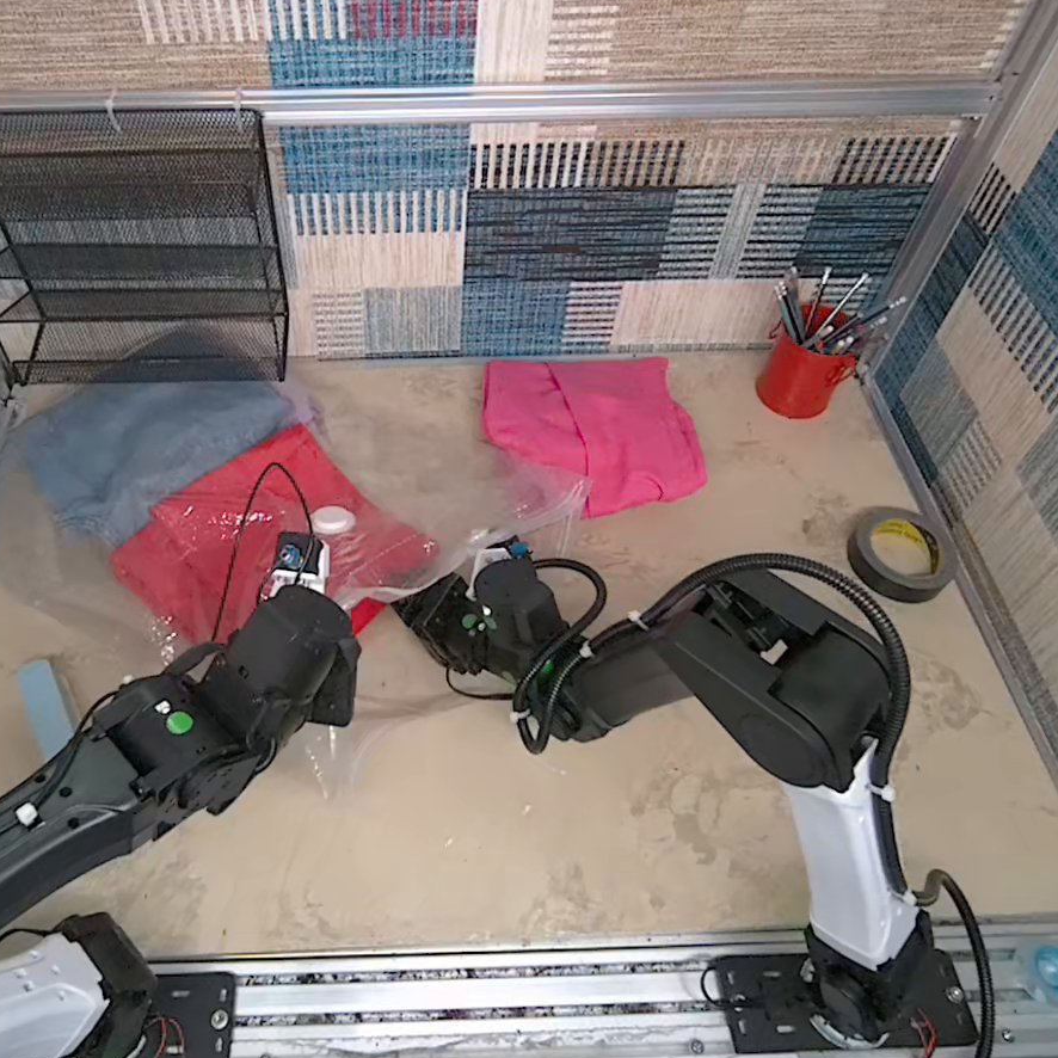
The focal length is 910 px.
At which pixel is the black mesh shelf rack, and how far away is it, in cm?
(97, 244), 111.5 cm
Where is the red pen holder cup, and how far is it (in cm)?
(812, 350), 107.3 cm
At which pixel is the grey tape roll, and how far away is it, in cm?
(899, 542), 103.4 cm
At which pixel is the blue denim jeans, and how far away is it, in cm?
(108, 453), 105.0 cm
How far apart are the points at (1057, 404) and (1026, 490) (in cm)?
10.4
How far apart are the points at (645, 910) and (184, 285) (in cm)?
87.0
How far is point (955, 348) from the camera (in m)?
1.073
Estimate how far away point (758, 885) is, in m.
0.817
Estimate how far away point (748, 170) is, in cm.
106.1
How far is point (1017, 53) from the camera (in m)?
0.917
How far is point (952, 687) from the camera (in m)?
0.934
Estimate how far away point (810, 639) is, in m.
0.569
